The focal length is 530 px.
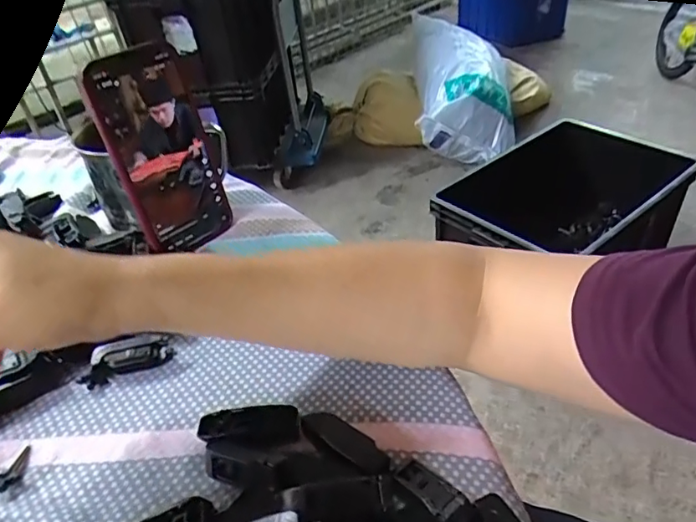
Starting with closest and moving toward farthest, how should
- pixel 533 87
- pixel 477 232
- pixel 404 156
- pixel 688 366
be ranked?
pixel 688 366 < pixel 477 232 < pixel 404 156 < pixel 533 87

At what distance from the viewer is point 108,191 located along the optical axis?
1.501 ft

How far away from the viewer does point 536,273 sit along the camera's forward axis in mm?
307

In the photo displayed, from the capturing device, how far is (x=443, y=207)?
133.8 cm

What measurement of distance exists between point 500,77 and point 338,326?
2183mm

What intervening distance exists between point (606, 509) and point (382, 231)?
110.4 cm

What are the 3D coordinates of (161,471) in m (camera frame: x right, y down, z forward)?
(-0.103, 0.116, 0.294)

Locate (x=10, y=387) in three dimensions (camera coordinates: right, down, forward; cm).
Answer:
(-21.5, 8.1, 33.9)

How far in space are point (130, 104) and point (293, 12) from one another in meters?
1.849

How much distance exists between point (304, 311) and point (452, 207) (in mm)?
1066

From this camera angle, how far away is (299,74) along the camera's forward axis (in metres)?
2.419

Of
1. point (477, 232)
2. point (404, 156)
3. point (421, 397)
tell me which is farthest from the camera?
point (404, 156)

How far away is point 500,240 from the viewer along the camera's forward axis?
50.28 inches

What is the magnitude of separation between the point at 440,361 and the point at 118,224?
0.314m

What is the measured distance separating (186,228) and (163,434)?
0.190m

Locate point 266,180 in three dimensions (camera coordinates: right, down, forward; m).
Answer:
(-0.312, -0.309, 2.033)

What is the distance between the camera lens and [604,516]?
1017mm

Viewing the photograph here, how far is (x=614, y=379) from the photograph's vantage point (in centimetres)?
24.9

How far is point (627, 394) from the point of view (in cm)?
24.9

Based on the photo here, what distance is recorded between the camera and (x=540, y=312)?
293 mm

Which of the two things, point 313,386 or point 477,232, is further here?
point 477,232

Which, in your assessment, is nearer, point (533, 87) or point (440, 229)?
point (440, 229)

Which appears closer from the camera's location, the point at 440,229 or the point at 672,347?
the point at 672,347
